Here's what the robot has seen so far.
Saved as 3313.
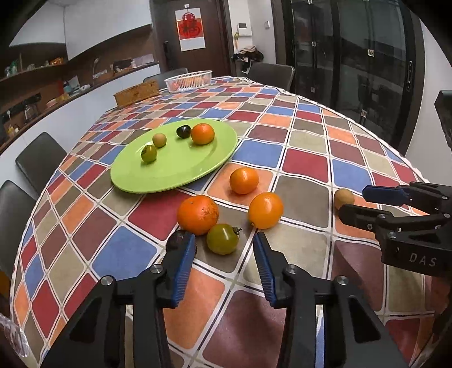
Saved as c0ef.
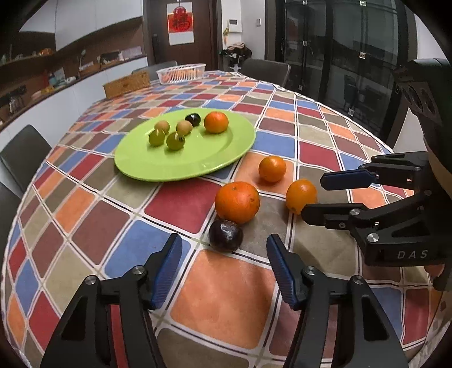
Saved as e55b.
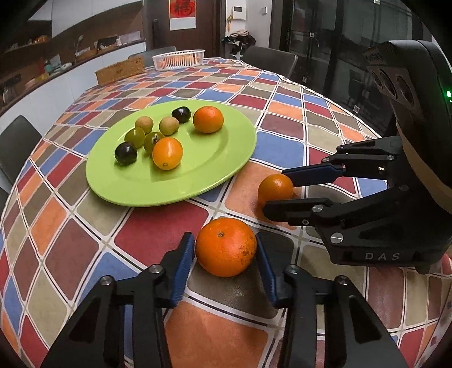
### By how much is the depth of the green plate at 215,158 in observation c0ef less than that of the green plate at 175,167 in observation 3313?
42 millimetres

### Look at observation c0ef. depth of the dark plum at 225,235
129 millimetres

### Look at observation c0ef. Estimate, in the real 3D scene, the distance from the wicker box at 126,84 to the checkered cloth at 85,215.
843 millimetres

